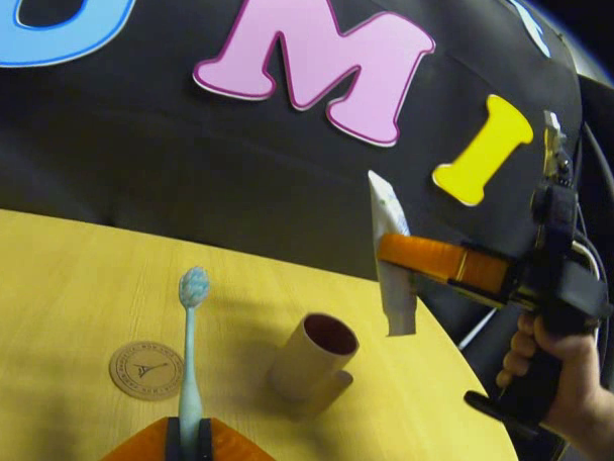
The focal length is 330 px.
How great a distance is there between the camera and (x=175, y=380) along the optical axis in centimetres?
28.9

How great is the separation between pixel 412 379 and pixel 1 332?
0.62 m

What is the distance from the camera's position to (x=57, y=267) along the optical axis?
1.186 ft

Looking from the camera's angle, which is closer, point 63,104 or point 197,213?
point 63,104

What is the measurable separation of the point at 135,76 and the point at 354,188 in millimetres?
425

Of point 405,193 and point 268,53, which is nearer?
point 268,53

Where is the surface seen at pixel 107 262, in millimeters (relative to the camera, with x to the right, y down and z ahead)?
(-306, 50, 429)

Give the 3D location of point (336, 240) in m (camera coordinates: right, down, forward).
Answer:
(0.061, 0.020, 0.662)

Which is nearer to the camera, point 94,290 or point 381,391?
point 94,290

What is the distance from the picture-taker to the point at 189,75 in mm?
400

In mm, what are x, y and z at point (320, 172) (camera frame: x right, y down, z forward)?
(29, -116, 572)

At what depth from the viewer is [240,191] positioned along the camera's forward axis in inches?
21.64

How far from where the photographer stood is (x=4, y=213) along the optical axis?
1.358 feet

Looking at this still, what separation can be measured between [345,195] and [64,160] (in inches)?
19.51

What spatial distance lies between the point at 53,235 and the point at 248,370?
41.7 cm

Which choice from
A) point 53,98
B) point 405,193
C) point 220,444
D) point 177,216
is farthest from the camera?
point 405,193

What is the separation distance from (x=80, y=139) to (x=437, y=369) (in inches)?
31.29

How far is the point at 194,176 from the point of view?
50.3cm

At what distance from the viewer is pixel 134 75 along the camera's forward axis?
36.9 centimetres

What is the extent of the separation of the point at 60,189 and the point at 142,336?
0.34 m

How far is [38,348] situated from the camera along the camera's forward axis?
0.23 m

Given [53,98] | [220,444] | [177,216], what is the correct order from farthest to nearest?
[177,216] → [53,98] → [220,444]

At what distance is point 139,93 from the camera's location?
1.276 ft
